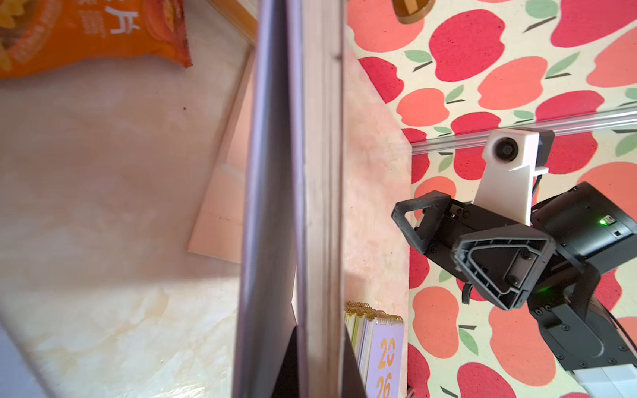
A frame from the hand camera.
> How far from the camera would you say pixel (205, 333) is? Report lengths in centimeters. No need to be exact.
22 cm
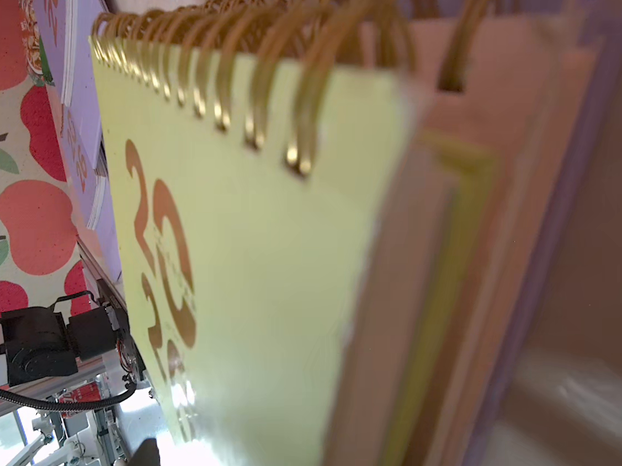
> How far from the camera would you say pixel (617, 439) is? Report lengths in centimeters. No need to be exact.
9 cm
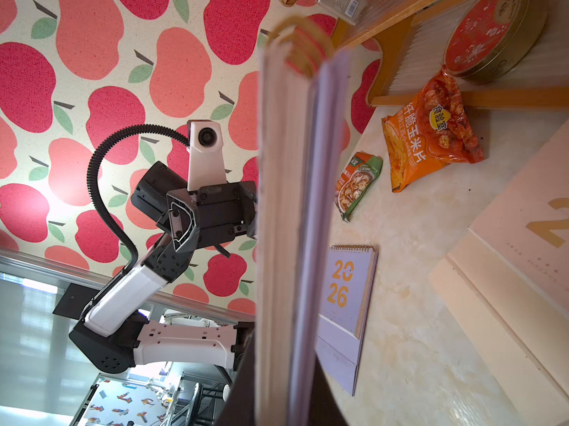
> How far from the camera would you say pixel (211, 235) is? Report lengths in centimeters. No need to be exact.
26 cm
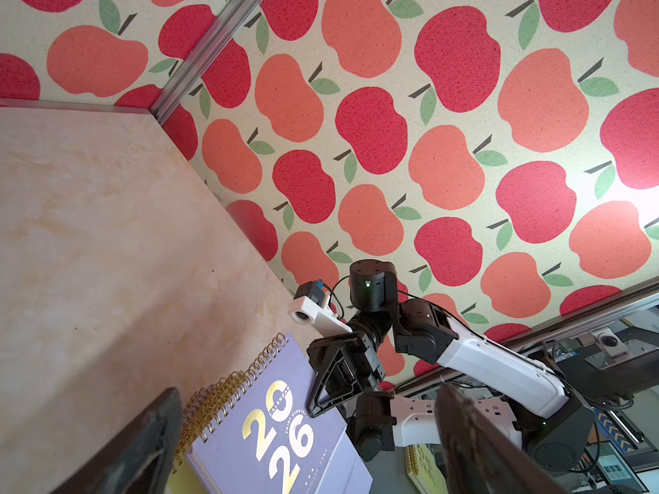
> How far from the camera would you say pixel (25, 436) is? Report lengths in centimeters. No need to be exact.
22 cm
